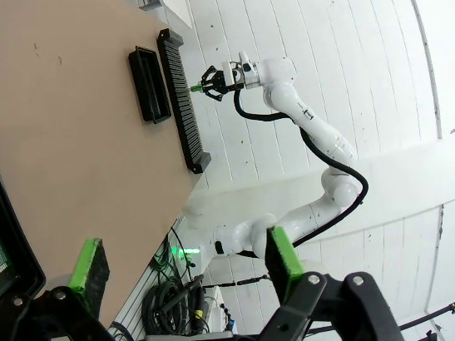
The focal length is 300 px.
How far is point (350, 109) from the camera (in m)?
1.956
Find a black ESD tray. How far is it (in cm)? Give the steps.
Location: (148, 89)
Edges: (140, 47), (158, 122)
Apparent size = √((158 − 140)² + (122 − 47)²) = 77 px
True size ≈ 19.0 cm
Depth = focal length × true size / apparent size = 300 × 19.0 / 77 = 74.0 cm
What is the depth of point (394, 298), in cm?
211.0
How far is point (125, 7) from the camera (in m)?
0.698
